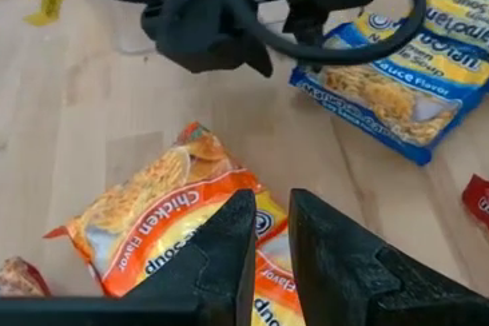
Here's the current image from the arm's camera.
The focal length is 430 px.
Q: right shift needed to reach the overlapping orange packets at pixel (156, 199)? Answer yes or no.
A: No
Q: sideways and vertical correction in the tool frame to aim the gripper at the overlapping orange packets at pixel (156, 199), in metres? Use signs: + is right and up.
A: -0.065, -0.083
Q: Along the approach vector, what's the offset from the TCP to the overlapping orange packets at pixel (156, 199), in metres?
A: 0.166
